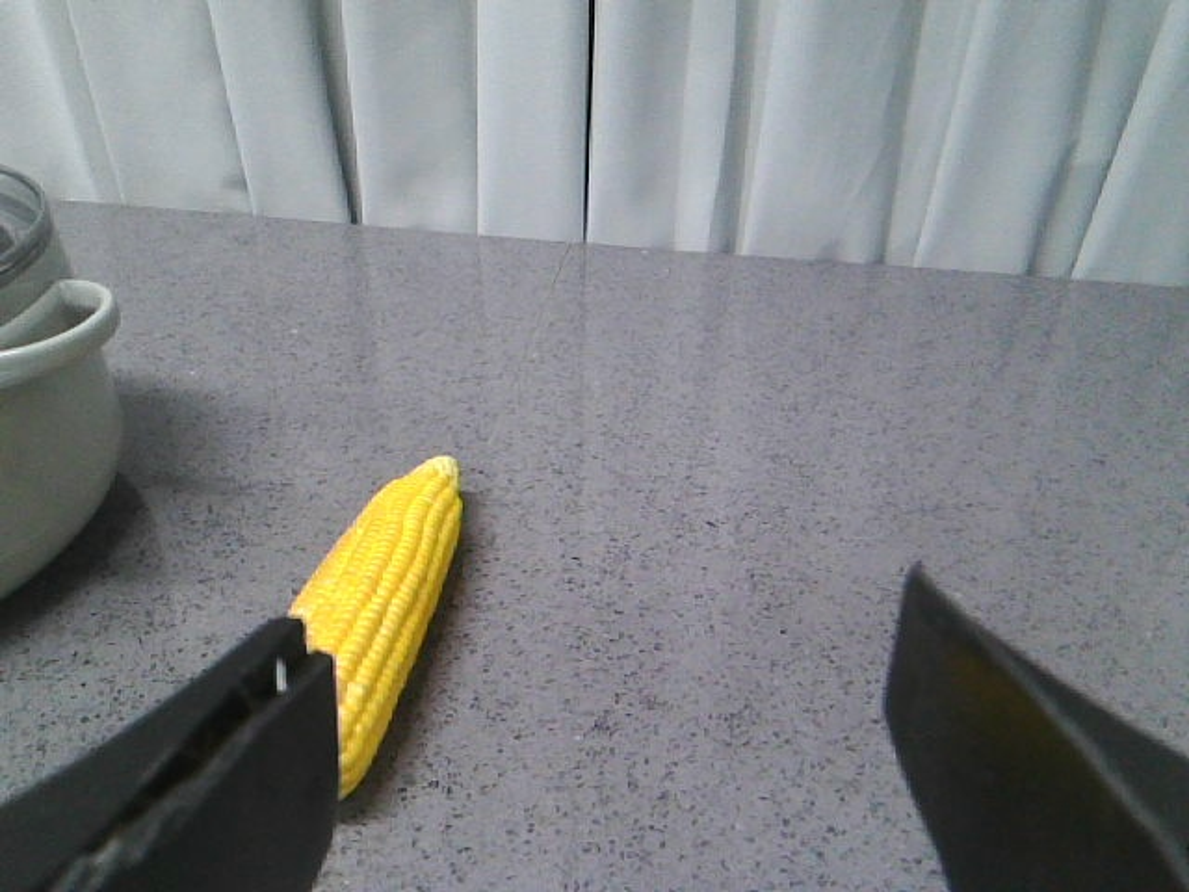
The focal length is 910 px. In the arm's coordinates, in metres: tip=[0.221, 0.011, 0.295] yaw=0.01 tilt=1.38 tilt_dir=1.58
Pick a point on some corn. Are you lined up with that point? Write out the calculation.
Corn: at (365, 604)
Where the gripper would land, going straight down: below the picture
Offset right in the picture ≈ -0.085 m
Offset up in the picture ≈ 0.167 m
Picture right, in the arm's axes = (cos(yaw), sin(yaw)) = (cos(0.01), sin(0.01)) = (1.000, 0.010)
Picture up, in the arm's axes = (-sin(yaw), cos(yaw)) = (-0.010, 1.000)
Move = offset right * picture right + offset up * picture up = -0.085 * (1.000, 0.010) + 0.167 * (-0.010, 1.000) = (-0.087, 0.166) m
New position = tip + move = (0.221, 0.011) + (-0.087, 0.166) = (0.134, 0.177) m
Distance to move = sqrt((-0.087)^2 + 0.166^2) = 0.187 m
Lined up (within 0.02 m)? 0.187 >= 0.02, so no
